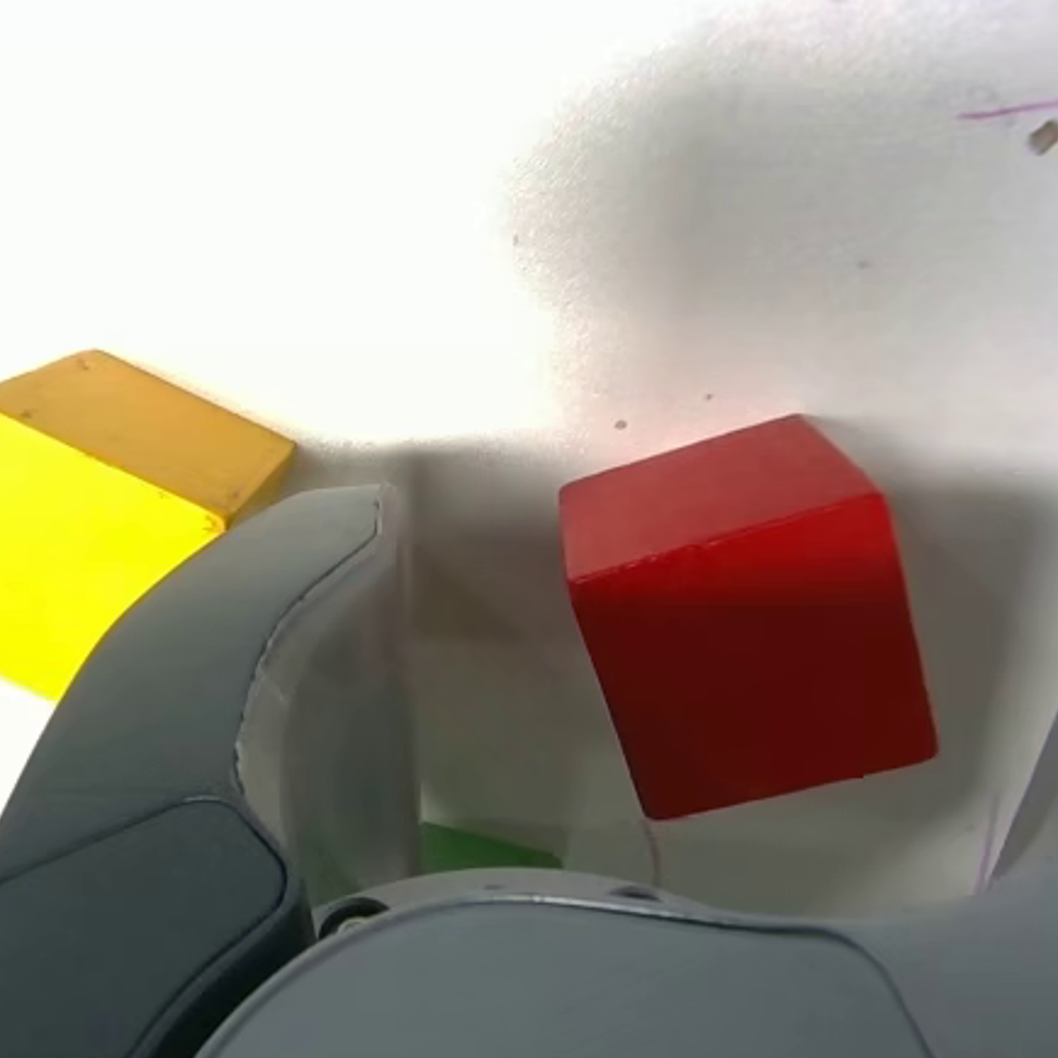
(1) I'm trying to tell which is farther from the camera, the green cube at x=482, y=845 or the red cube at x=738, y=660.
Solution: the green cube
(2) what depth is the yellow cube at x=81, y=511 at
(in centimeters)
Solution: 13.0 cm
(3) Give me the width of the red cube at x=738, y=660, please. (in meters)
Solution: 0.040 m
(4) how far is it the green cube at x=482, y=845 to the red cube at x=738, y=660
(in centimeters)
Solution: 8.1 cm
